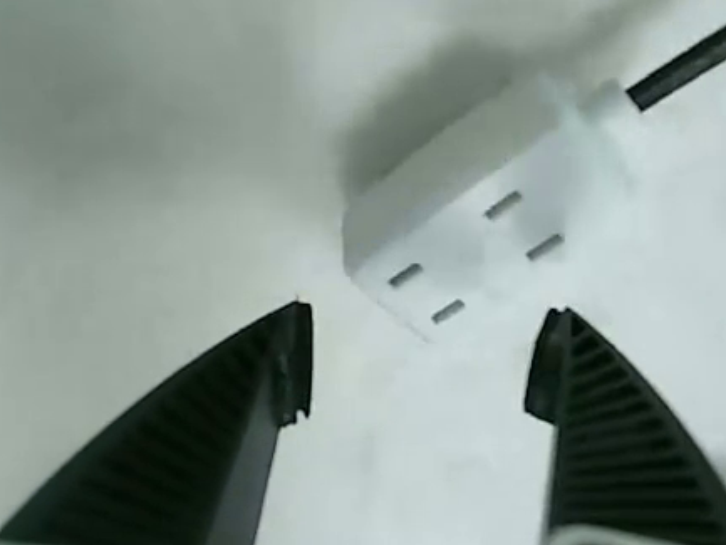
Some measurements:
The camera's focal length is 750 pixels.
Less than 6 cm from the camera: is that where the surface at (x=66, y=527) is?
A) Yes
B) No
B
What depth would a depth sensor at the camera report for the surface at (x=579, y=51)?
A) 23.1 cm
B) 13.0 cm
C) 41.2 cm
D) 73.3 cm
B
How much distance lies between the surface at (x=391, y=104) and the surface at (x=383, y=185), point to point, in cm?
1.6 cm
need distance the surface at (x=123, y=267) to the surface at (x=210, y=394)
A) 3.7 cm
B) 6.0 cm
B
From the camera's viewpoint, is the surface at (x=210, y=394) closer in than the surface at (x=391, y=104)?
A) Yes
B) No
A
What is the direct line distance between the surface at (x=658, y=183) and the surface at (x=66, y=527)?
A) 5.4 cm
B) 24.2 cm
C) 11.5 cm
C
